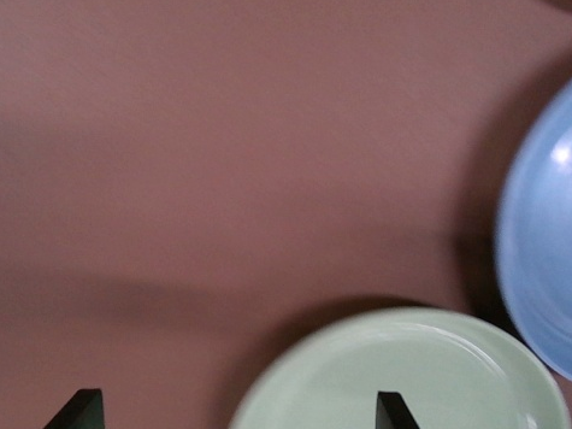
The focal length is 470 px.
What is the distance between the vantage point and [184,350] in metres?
0.26

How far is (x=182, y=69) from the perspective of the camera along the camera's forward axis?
0.24 m

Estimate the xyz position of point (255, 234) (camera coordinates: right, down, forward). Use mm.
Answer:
(-17, 11, 254)

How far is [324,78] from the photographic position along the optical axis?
24.3 centimetres

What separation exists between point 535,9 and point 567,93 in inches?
1.98

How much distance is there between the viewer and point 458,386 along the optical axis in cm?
27.4

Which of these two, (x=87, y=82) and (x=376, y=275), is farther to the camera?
(x=376, y=275)

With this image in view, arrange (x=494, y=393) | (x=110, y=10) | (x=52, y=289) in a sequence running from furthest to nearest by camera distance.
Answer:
1. (x=494, y=393)
2. (x=52, y=289)
3. (x=110, y=10)

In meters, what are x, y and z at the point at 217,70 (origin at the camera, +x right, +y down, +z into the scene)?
(-0.035, -0.072, 0.238)

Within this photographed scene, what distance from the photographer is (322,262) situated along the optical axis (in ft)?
0.85

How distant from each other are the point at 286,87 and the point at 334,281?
0.11 m

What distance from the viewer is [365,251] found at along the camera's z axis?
0.26 metres

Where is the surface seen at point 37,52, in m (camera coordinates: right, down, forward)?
(-0.122, -0.080, 0.229)

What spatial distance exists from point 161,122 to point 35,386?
168 millimetres

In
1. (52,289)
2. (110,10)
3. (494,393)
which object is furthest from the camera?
(494,393)

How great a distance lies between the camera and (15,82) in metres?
0.23

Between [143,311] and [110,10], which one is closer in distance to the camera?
[110,10]

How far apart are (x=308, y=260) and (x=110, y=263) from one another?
109 millimetres

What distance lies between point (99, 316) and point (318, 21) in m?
0.20

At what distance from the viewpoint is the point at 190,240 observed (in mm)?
251

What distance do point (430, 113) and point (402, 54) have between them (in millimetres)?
34

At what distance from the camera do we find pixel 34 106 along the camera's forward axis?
0.23 m
